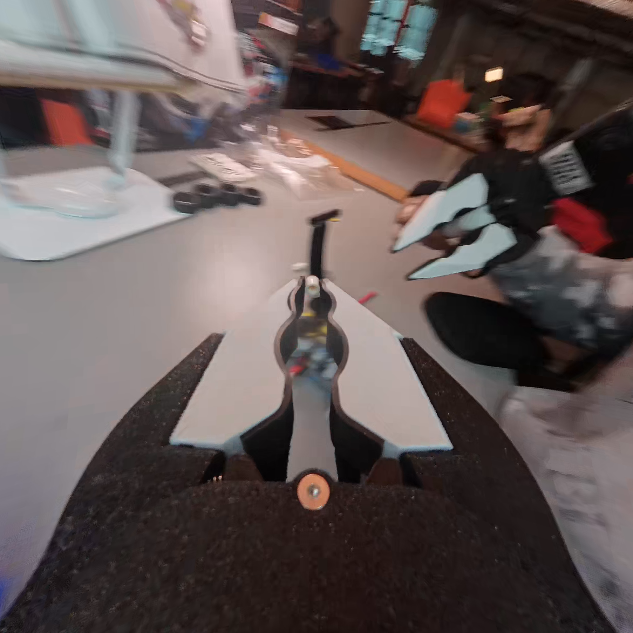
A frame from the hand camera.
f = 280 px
> does the surface at column 487, row 97 sit closer to the lens than the surface at column 340, row 125 does
no
> Camera-to-surface at column 157, row 58 range? Measure in cm.
28.5
> When you look at this picture and think about how far things are from the camera, which would you say is nearer, the surface at column 346, row 221 or the surface at column 575, row 427?
surface at column 575, row 427
> What's the spatial distance between the surface at column 157, row 58 and the surface at column 487, row 97? Measure in cm.
579.6
